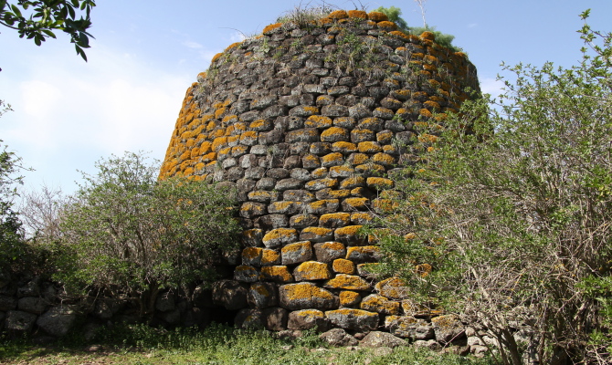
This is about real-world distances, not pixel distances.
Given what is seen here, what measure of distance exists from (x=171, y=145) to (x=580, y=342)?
642 cm

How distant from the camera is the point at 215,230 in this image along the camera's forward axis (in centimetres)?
555

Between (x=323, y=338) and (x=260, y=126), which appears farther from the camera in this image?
(x=260, y=126)

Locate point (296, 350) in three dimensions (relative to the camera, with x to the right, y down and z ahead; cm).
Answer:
(-9, 164, 468)

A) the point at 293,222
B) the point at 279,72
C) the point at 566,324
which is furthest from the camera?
the point at 279,72

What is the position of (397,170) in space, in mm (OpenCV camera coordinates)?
(1117, -150, 5832)

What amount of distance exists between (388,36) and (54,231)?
5.63 metres

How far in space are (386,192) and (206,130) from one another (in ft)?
9.67

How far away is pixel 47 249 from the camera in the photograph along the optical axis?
5.70m

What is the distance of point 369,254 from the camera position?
5332 mm

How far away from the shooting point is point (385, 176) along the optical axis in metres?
5.84

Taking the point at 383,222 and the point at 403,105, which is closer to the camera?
the point at 383,222

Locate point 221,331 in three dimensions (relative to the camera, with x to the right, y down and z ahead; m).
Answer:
(-0.92, 1.63, 5.23)

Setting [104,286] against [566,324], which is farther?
[104,286]

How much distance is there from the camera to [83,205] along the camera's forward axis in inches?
230

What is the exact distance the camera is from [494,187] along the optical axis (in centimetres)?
394

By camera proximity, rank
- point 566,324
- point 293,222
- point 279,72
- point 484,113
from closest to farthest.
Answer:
point 566,324
point 484,113
point 293,222
point 279,72

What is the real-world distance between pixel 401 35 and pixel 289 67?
173cm

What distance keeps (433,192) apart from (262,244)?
7.01 feet

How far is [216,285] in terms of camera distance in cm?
564

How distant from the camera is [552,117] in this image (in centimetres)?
392

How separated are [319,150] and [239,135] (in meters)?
1.18

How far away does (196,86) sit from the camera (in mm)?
7820
